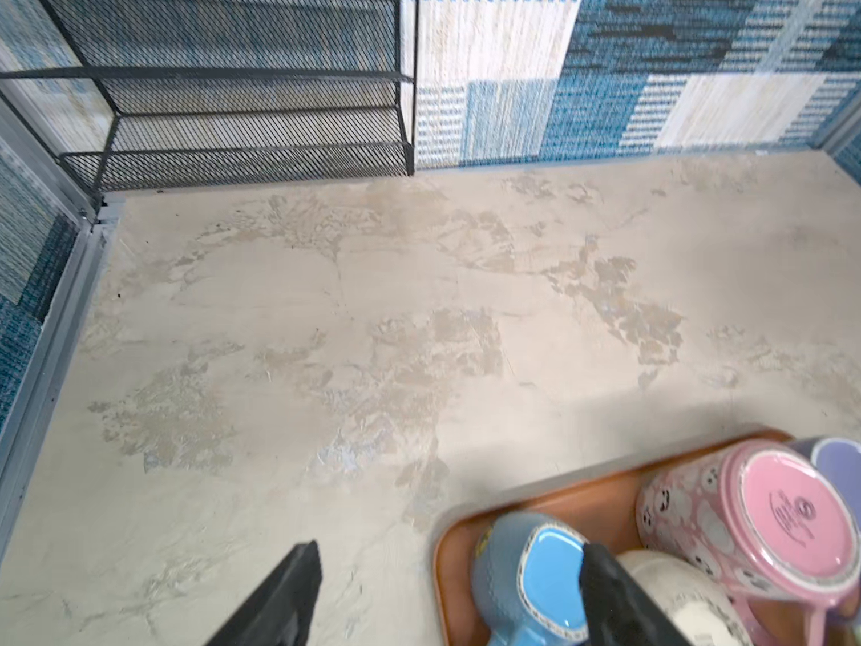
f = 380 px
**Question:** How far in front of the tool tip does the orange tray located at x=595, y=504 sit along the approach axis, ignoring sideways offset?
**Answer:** 16.9cm

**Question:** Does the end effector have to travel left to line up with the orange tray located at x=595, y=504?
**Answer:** no

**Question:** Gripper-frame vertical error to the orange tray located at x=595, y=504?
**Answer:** down by 21.1cm

